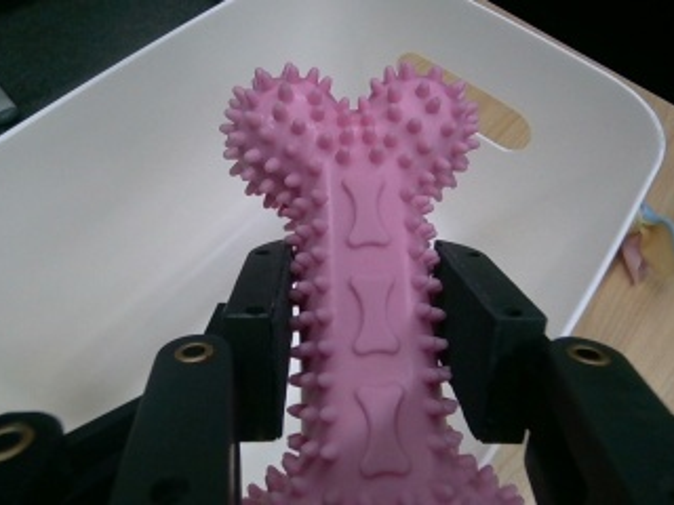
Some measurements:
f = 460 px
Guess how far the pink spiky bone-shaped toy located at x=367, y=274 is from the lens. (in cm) 8.8
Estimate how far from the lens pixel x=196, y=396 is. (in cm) 5.8
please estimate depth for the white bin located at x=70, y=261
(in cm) 20.4
